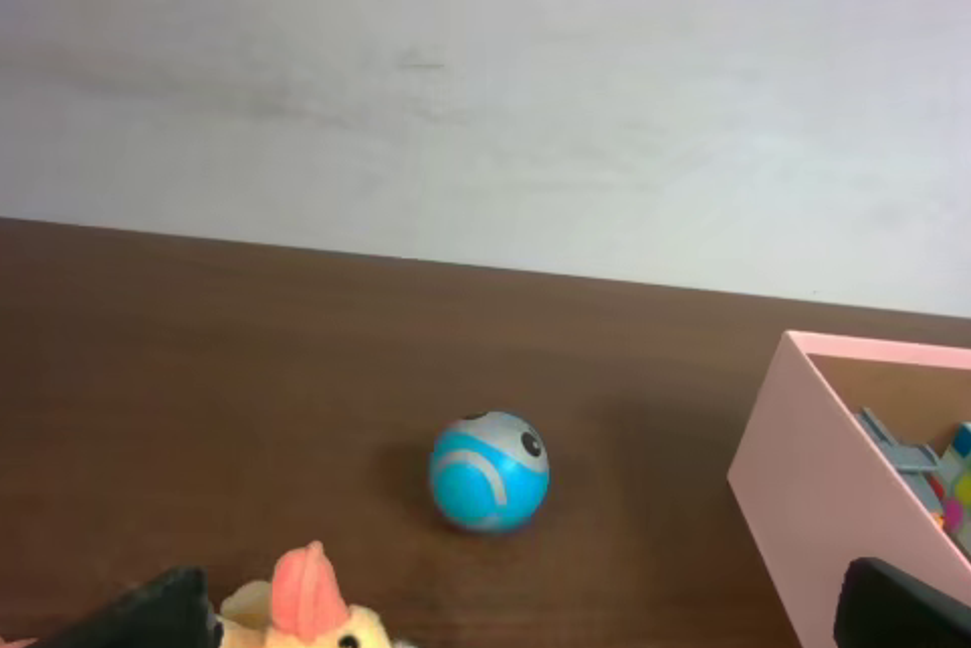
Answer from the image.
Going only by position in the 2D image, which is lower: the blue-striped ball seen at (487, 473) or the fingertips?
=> the fingertips
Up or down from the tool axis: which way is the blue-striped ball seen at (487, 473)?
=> down
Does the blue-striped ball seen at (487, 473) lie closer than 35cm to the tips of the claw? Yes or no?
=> yes
